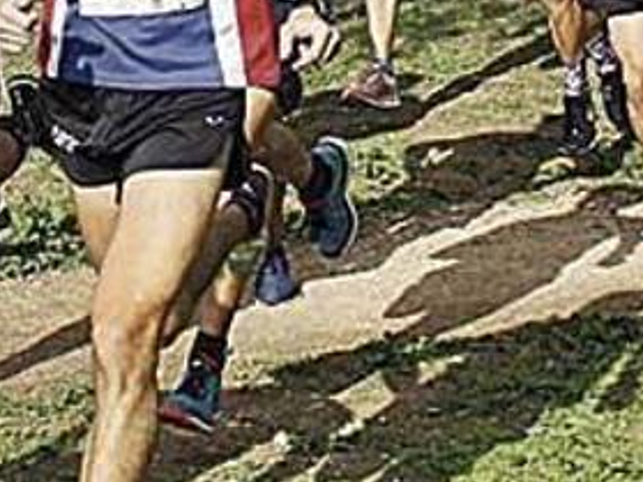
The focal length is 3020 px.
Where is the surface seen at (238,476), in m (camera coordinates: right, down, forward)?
(-0.20, 0.55, 7.14)

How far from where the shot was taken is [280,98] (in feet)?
21.1

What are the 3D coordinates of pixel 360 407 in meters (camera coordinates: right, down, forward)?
(0.10, 0.42, 7.73)

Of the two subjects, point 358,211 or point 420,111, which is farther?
point 420,111

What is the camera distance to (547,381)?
7.91 meters

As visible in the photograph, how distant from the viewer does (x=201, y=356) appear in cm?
738

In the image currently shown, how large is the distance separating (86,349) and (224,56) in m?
2.38

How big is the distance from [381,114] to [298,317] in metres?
3.47

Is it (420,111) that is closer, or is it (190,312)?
(190,312)

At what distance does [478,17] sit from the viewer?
14714 mm

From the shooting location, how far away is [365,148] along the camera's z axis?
37.6ft

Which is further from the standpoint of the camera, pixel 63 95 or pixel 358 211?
pixel 358 211

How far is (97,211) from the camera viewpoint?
21.1ft

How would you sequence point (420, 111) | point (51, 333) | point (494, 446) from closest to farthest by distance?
point (494, 446) → point (51, 333) → point (420, 111)

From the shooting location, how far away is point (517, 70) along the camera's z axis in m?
13.0

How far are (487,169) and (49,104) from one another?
478 cm

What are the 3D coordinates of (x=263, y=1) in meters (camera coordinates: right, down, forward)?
(-0.12, -0.51, 6.38)

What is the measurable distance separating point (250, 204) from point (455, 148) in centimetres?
473

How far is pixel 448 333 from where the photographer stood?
8.57 m

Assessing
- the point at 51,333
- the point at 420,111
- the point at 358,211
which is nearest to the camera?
the point at 51,333

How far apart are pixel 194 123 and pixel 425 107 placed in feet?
20.4

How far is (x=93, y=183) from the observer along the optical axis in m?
6.37

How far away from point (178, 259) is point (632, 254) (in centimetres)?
385
